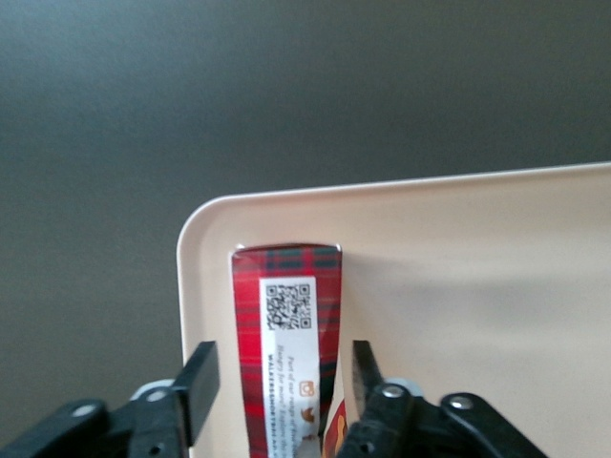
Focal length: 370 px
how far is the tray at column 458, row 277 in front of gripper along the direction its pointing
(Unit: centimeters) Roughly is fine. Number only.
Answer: 7
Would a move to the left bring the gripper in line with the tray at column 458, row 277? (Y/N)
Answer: N
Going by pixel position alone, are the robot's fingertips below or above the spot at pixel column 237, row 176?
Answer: below
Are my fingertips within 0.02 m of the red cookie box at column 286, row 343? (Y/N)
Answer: N
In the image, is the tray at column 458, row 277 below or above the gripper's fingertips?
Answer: above
